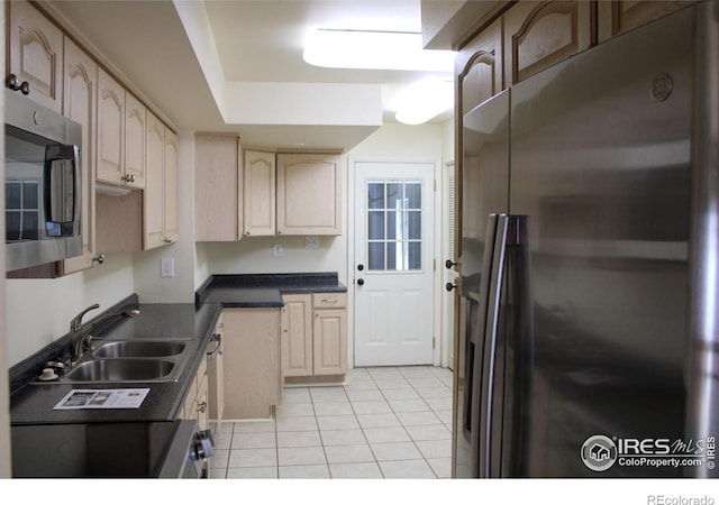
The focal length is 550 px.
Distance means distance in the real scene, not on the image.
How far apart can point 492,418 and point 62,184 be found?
1.07 metres

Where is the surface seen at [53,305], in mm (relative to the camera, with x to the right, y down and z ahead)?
(-1288, 225, 2326)

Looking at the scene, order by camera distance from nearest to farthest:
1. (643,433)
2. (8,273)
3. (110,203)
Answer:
(643,433) → (8,273) → (110,203)

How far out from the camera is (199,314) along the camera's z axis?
3469 millimetres

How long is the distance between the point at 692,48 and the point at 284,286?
14.9ft

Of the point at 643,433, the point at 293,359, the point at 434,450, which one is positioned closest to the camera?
the point at 643,433

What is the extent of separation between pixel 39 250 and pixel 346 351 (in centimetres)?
376

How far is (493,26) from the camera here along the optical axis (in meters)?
1.58

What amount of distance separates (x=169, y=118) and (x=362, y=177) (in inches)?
90.2

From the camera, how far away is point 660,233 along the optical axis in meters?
0.68

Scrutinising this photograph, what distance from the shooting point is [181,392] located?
193cm

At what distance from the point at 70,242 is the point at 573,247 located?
3.77ft

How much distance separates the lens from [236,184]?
4117 mm

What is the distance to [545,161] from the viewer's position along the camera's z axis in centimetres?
92

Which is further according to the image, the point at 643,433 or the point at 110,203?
the point at 110,203

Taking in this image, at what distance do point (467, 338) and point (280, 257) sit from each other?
13.6 feet

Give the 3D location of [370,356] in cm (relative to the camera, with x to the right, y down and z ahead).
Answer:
(11, 103, 546)

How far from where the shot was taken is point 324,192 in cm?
493

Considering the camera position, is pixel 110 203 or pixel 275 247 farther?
pixel 275 247

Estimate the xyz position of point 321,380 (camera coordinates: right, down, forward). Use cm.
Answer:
(-33, 114, 490)

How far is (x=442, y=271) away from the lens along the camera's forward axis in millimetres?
5469

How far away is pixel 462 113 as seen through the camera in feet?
6.19

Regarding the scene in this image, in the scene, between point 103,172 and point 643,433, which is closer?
point 643,433
